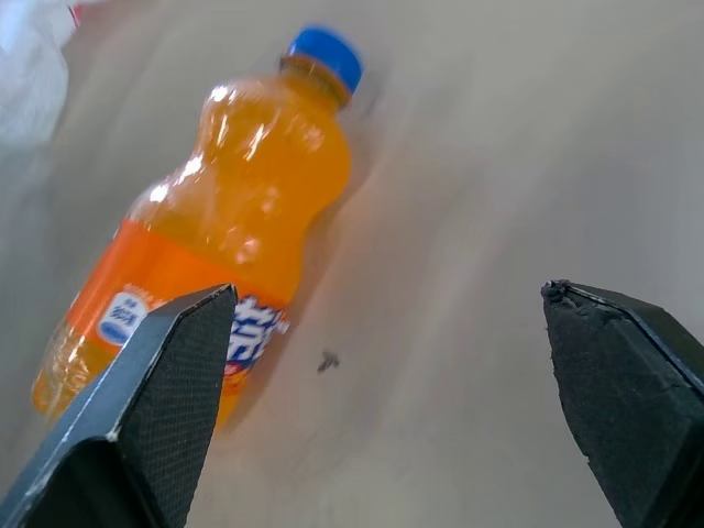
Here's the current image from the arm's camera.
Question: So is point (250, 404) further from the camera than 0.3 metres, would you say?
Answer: No.

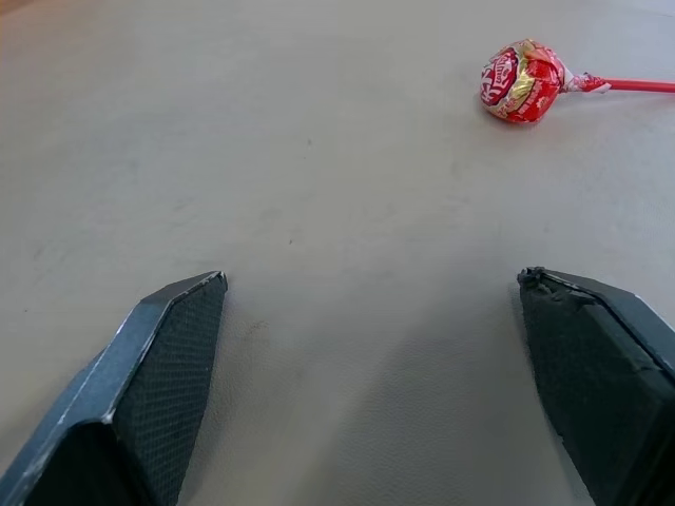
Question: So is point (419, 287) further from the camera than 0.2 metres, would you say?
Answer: No.

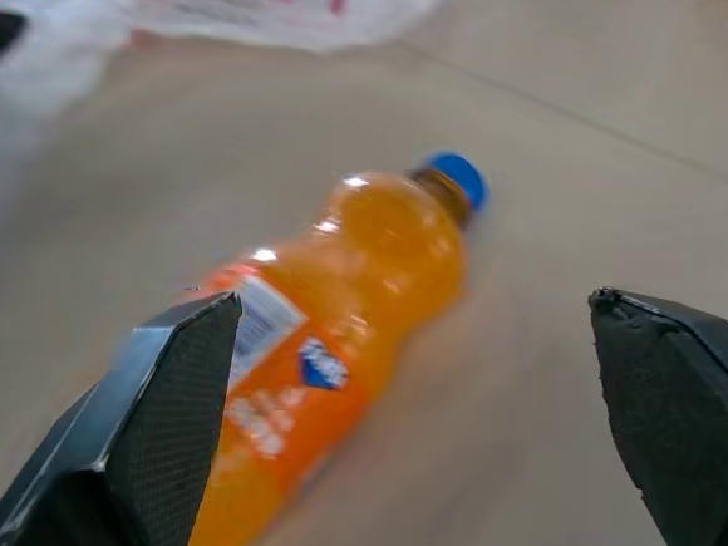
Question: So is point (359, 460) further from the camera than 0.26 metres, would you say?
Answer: No.

